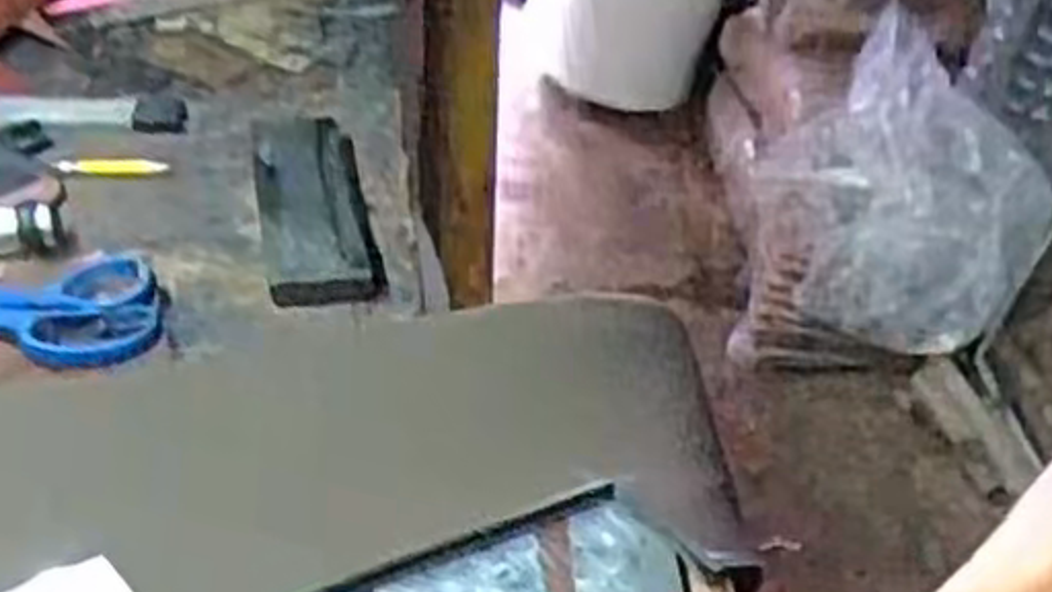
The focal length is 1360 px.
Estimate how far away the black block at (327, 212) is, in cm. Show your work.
Edge pixels: (302, 117), (327, 307)
True size ≈ 10.2 cm
Size in the image = √((327 − 302)² + (307 − 117)²) = 192 px
Depth = focal length × true size / size in the image = 1360 × 10.2 / 192 = 72.2 cm
